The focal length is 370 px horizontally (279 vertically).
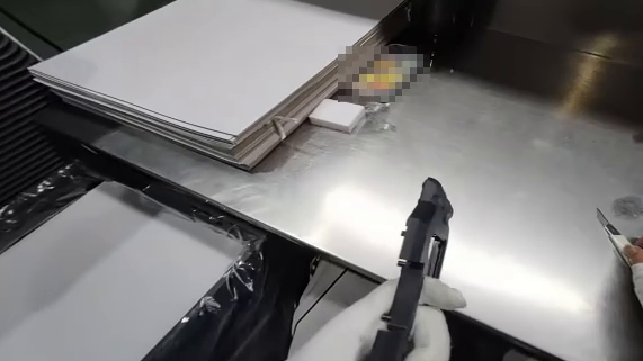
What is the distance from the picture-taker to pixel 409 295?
24.3cm

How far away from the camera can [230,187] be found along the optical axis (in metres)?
0.480

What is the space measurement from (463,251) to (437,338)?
0.565ft

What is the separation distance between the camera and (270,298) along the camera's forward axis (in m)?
0.530

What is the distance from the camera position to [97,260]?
1.988 feet

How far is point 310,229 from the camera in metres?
0.439

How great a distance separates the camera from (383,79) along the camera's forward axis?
0.569 metres

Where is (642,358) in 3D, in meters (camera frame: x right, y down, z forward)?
(0.284, 0.212, 0.301)

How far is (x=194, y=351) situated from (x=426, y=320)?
337mm

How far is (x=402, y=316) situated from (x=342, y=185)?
0.775ft

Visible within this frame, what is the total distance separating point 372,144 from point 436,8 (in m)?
0.328

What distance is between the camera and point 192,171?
1.644 feet

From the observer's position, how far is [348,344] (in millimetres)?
233

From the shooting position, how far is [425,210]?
0.242 meters

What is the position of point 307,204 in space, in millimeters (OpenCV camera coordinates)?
(-12, 35, 450)

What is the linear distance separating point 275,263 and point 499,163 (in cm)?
34.4

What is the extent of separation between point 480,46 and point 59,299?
774 mm

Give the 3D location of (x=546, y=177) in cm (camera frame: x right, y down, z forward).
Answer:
(27.4, -0.1, 40.7)
